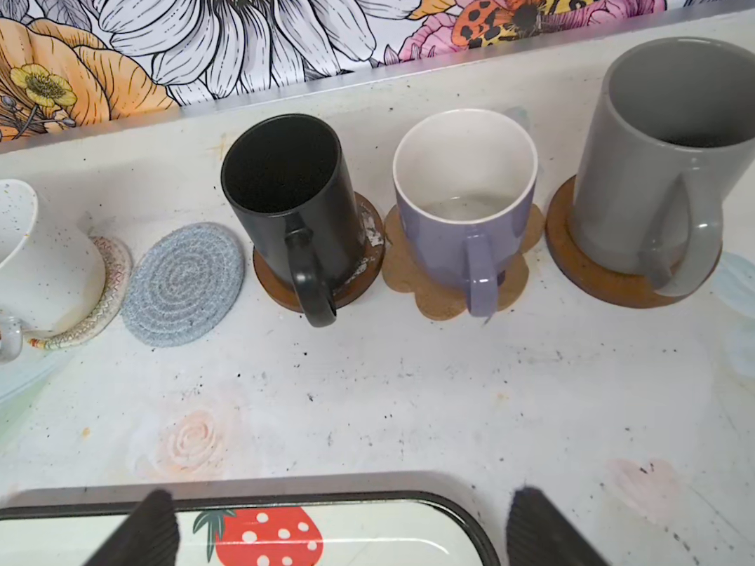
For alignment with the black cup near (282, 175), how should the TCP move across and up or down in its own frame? 3.9 cm to the left and 2.5 cm down
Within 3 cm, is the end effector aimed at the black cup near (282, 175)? no
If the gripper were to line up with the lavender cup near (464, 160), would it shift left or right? right
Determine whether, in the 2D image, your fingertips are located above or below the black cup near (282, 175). below
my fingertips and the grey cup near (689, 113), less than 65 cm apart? yes
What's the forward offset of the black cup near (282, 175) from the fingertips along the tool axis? 26.8 cm
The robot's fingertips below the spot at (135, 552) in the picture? no
